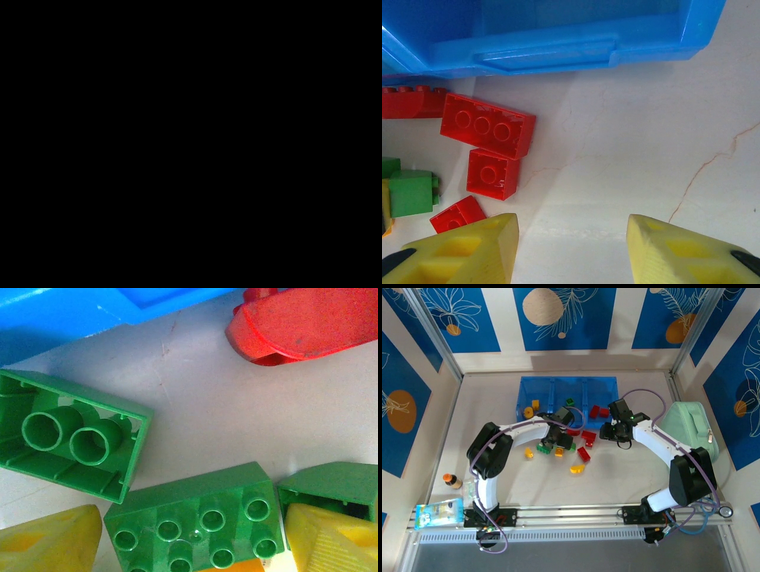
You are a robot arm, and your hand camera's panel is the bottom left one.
**Question:** What vertical offset, in the gripper frame, lies between the upturned green brick at <71, 439> and the gripper's approach axis? Use a full sentence.
**Answer:** For the arm to point straight at the upturned green brick at <71, 439>, its up/down shift in the gripper's own frame is 3.7 centimetres up.

**Question:** Sideways, where's the upturned green brick at <71, 439> compared to the fingertips? Use a full sentence.
**Answer:** The sideways correction needed to align the end effector with the upturned green brick at <71, 439> is 4.0 centimetres to the left.

**Question:** i need the depth for the upturned green brick at <71, 439>
Use a full sentence.
**Answer:** The camera depth at the upturned green brick at <71, 439> is 7.5 centimetres.

